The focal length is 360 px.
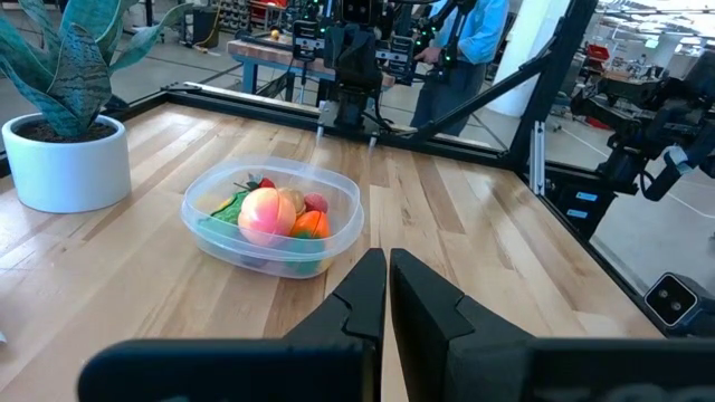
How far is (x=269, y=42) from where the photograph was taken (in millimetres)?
1794

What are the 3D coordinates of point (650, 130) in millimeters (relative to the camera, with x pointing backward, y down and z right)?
(-694, -144, 563)

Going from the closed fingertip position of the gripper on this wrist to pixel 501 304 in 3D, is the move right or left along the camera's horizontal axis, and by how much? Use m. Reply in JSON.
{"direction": "right", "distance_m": 0.137}

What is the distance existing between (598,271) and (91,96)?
618 mm

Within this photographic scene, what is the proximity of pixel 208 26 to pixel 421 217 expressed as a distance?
16.426 ft

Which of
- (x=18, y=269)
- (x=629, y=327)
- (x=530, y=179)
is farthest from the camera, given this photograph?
(x=530, y=179)

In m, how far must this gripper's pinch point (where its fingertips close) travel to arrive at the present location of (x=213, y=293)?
0.249

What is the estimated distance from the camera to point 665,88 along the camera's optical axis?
0.666 metres

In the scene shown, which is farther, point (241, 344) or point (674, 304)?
point (674, 304)

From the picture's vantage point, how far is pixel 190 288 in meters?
0.308

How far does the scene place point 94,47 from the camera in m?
0.299

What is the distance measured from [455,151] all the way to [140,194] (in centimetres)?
58.0

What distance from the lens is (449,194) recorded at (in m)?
0.602

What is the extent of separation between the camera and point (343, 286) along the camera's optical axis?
0.079 m

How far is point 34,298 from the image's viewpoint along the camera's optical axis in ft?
0.880

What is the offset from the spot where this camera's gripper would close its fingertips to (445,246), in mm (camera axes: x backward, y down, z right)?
(-349, 34, 97)

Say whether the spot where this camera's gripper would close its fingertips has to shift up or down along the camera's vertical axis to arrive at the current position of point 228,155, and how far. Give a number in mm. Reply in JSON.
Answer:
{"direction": "up", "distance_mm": 94}

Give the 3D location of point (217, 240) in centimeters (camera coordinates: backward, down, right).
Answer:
(-32.6, 3.3, -12.9)

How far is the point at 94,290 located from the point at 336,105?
1.884 feet

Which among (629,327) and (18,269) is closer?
(18,269)

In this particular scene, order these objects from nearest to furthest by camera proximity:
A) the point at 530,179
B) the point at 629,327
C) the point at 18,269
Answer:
the point at 18,269 < the point at 629,327 < the point at 530,179

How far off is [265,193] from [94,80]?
184 mm

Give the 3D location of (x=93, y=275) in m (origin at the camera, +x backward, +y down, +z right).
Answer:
(-0.300, 0.060, -0.224)

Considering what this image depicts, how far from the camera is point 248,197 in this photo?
1.166ft

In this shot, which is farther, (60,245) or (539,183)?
(539,183)

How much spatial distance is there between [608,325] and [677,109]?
50.4 cm

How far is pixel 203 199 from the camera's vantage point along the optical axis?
1.295ft
